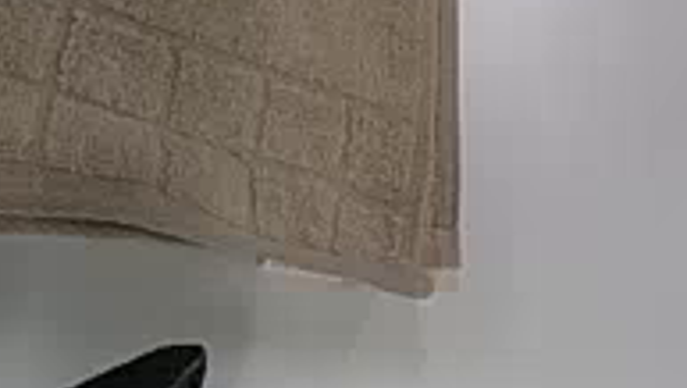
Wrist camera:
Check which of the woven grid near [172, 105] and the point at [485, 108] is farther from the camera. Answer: The point at [485, 108] is more distant.
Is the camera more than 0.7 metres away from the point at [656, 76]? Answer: No.
